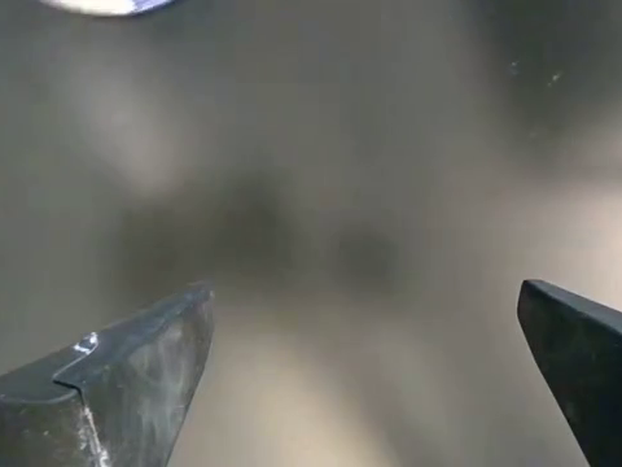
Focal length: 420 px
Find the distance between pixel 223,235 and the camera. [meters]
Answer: 0.156 m
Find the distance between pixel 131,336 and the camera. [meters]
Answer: 0.076 m
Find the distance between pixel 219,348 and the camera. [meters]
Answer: 0.157 m
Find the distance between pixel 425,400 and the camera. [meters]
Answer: 0.170 m
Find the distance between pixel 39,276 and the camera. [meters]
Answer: 0.148 m
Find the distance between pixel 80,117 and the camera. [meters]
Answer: 0.147 m
